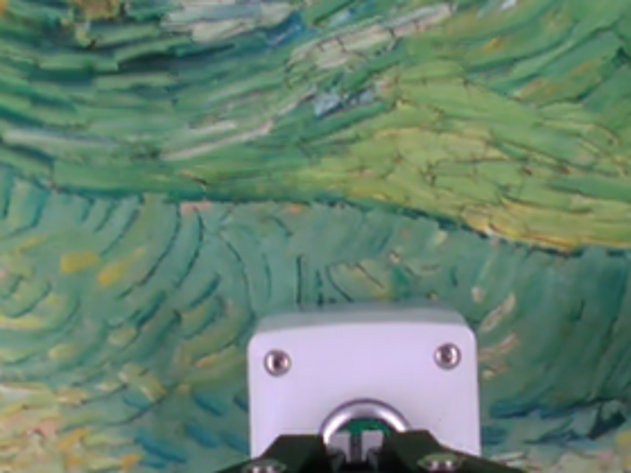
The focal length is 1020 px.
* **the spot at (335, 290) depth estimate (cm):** 38.7
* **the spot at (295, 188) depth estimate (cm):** 38.5
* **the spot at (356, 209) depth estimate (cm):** 38.5
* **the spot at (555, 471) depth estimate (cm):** 38.8
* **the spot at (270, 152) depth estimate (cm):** 38.4
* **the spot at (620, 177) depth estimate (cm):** 38.1
